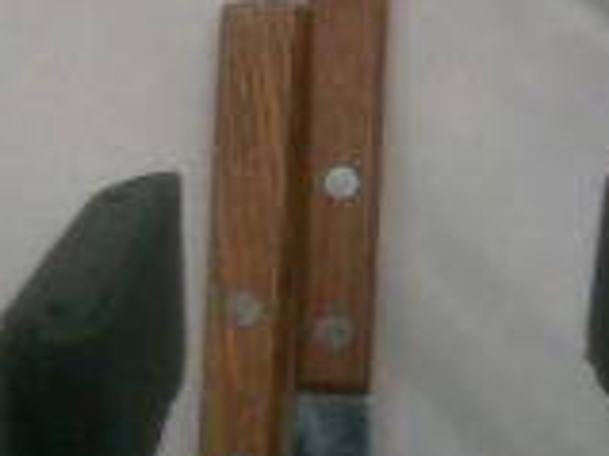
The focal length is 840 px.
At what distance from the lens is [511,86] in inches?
6.41

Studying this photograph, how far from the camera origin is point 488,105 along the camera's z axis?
0.162m

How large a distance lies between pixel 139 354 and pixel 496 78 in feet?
0.350

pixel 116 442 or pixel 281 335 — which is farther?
pixel 281 335

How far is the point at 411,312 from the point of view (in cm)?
15.4

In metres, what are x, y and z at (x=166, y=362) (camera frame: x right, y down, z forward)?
(-0.015, 0.015, 0.093)

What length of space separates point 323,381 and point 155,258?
6.3 centimetres

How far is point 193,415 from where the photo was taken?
0.499ft

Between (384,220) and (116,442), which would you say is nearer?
(116,442)

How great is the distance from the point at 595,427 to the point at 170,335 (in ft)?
0.287

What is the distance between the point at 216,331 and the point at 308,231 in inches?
0.92

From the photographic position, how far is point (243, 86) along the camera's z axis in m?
0.154

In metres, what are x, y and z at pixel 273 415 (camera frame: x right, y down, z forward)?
(-0.005, 0.031, 0.139)

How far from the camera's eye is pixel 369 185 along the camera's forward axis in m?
0.150

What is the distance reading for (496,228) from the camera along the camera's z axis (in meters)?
0.157

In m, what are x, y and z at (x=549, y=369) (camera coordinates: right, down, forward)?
(0.044, 0.025, 0.150)

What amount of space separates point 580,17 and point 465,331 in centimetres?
6.8

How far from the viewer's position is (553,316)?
153 mm

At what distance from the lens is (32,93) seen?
6.61 inches
